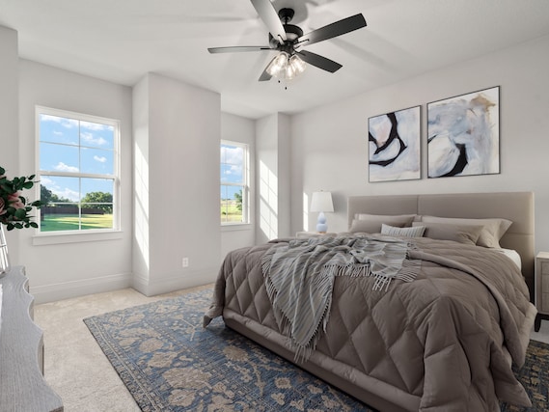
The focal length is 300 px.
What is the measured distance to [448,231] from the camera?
9.74ft

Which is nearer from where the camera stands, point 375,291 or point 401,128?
point 375,291

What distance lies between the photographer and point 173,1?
242 cm

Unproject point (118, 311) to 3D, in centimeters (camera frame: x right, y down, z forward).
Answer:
(-159, 107, 303)

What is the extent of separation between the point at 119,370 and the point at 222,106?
13.2 feet

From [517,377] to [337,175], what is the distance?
327cm

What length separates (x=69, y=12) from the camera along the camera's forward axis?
250 centimetres

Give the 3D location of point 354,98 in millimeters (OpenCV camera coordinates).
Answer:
(1172, -1573, 4520)

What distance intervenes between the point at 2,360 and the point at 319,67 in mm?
2893

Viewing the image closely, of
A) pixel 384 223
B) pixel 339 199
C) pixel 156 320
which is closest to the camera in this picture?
pixel 156 320

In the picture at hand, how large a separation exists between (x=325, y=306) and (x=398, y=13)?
2500 mm

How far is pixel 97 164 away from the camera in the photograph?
3.80 m

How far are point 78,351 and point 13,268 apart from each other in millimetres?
863

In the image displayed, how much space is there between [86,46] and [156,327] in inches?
112

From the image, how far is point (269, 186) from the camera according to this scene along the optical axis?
213 inches

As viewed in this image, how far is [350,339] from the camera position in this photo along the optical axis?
1649 millimetres

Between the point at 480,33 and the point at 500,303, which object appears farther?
the point at 480,33

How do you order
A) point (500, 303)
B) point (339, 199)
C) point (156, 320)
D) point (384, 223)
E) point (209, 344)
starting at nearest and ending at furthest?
point (500, 303) → point (209, 344) → point (156, 320) → point (384, 223) → point (339, 199)

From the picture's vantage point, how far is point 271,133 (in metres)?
5.39

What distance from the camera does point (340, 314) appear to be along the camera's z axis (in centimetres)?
170

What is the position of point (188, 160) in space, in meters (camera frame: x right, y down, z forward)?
(-1.16, -0.61, 4.04)

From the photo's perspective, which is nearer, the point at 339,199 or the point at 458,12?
the point at 458,12

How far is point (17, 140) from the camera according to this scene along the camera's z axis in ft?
9.06
